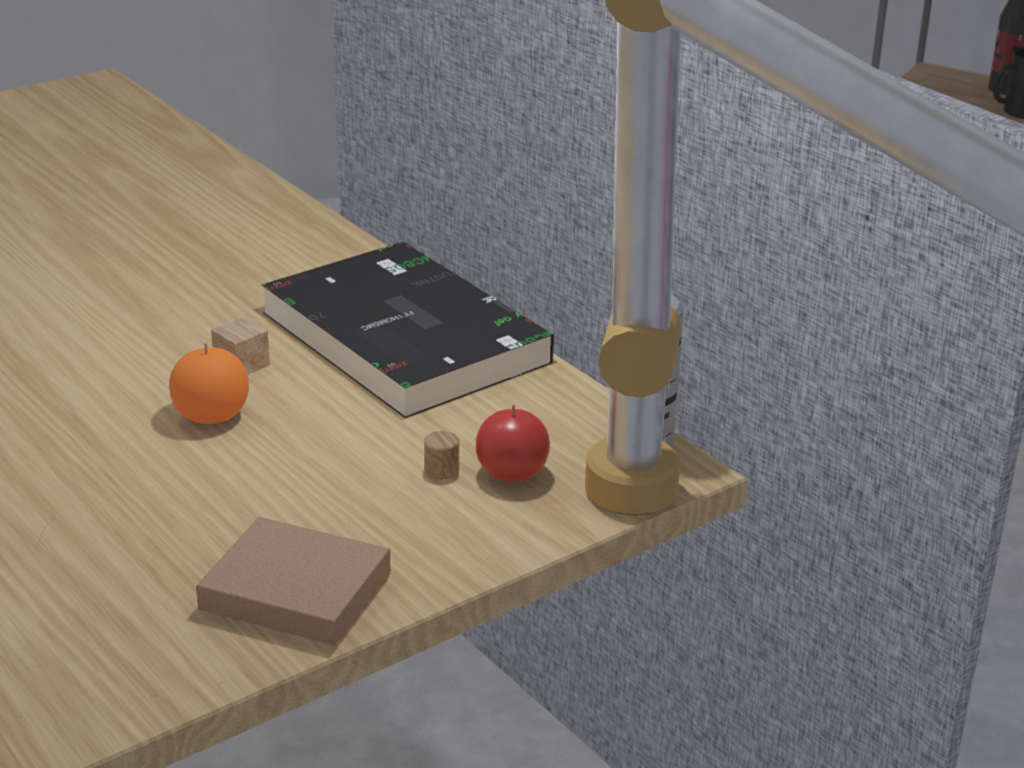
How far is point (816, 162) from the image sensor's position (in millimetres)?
1718

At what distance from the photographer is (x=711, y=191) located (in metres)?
1.861

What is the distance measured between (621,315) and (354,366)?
33.0 centimetres

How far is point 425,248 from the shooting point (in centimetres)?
238.9

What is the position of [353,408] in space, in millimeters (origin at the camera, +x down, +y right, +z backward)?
(21, -139, -1490)

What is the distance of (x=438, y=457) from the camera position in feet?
4.540

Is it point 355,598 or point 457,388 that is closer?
point 355,598

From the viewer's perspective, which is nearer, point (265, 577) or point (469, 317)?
point (265, 577)

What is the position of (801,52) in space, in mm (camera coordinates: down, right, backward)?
(-214, 187, -1099)

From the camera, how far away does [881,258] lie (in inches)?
66.30

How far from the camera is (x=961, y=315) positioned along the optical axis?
1.621 m

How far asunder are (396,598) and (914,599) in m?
0.740

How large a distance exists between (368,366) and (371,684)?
113.6cm

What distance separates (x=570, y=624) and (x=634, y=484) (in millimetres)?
1065

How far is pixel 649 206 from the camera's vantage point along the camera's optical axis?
1234 mm

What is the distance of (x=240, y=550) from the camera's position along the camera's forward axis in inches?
49.90

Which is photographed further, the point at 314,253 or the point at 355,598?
the point at 314,253

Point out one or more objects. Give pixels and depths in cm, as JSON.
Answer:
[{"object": "cube", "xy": [243, 343], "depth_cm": 152.0}, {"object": "book", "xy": [407, 327], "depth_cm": 155.5}]
